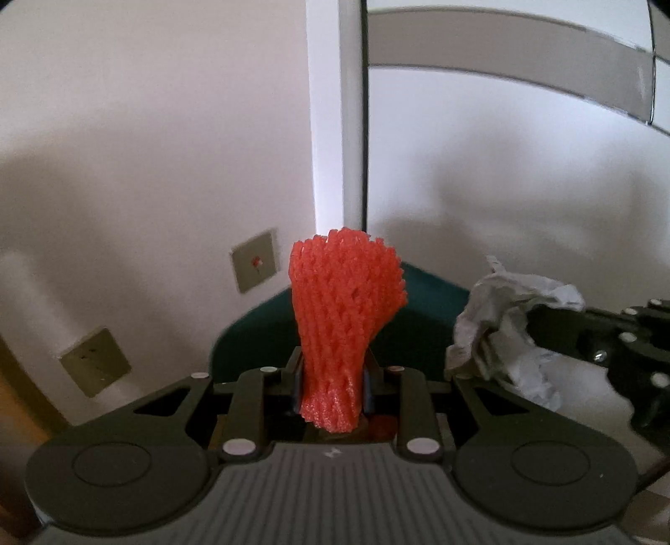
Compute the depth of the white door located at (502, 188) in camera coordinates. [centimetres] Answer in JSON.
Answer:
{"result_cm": 33.4}
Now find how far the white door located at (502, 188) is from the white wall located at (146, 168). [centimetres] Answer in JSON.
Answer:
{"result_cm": 40.4}
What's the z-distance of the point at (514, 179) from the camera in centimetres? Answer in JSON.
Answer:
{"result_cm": 31.8}
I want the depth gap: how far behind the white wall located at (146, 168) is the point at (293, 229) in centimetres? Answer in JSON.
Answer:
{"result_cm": 20.2}
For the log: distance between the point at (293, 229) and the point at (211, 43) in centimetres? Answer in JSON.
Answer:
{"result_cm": 28.9}
